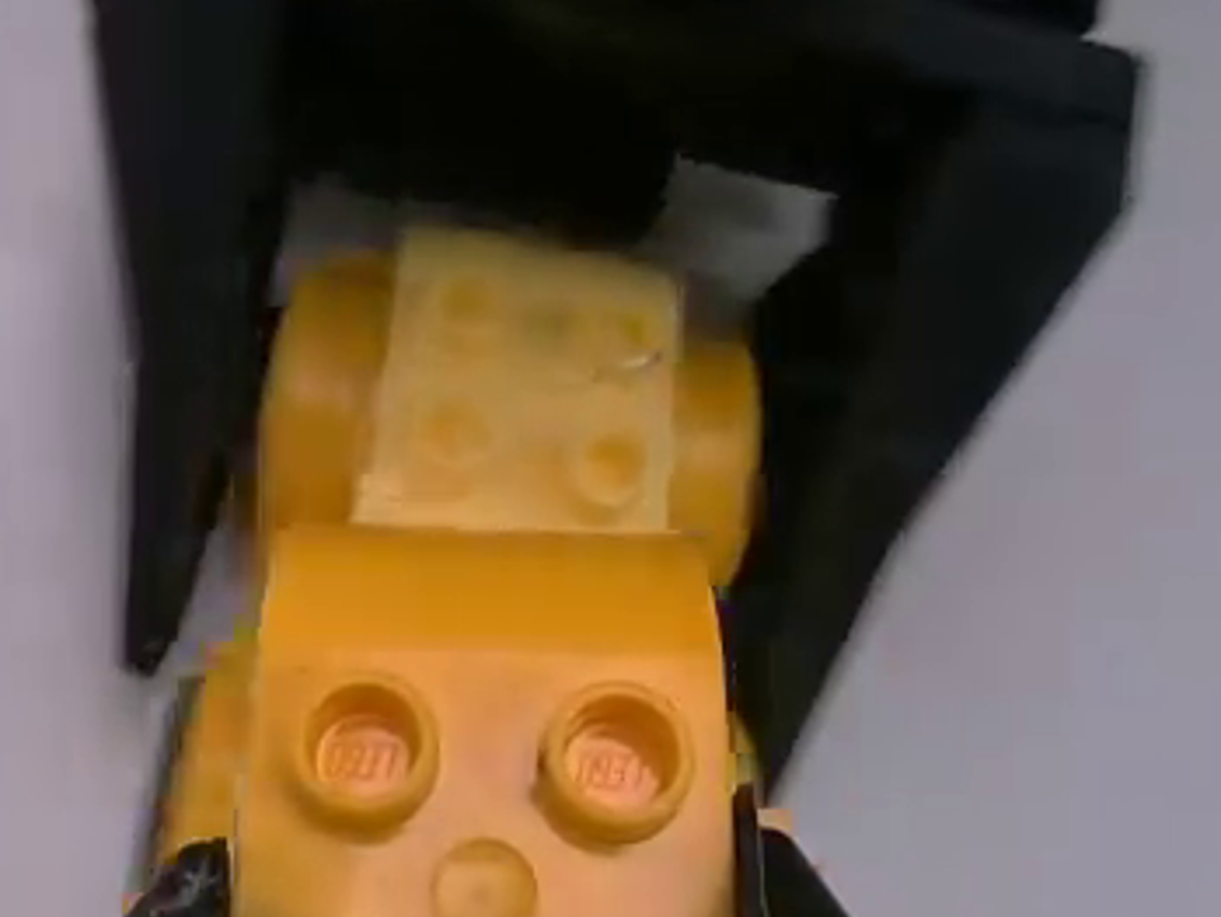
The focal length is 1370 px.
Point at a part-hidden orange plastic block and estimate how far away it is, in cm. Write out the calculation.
Pixel: (490, 747)
Endpoints: (235, 890), (730, 890)
Apparent span = 730 − 235 = 495 px
Actual span ≈ 3.1 cm
Distance = focal length × actual span ÷ apparent span = 1370 × 3.1 ÷ 495 = 8.6 cm
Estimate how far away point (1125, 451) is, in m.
0.199
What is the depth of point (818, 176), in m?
0.168
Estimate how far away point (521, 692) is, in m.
0.091
